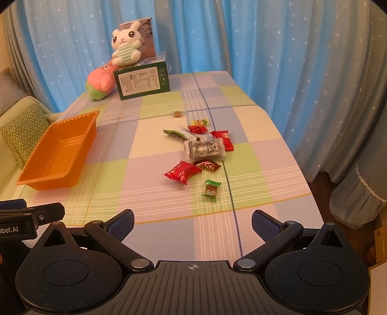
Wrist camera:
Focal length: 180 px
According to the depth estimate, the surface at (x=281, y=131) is 111.4cm from the camera.
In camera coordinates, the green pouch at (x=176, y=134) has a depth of 44.6cm.
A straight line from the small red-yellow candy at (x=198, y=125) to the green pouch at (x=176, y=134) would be 7.1cm long.
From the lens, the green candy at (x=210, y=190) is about 32.8cm away.
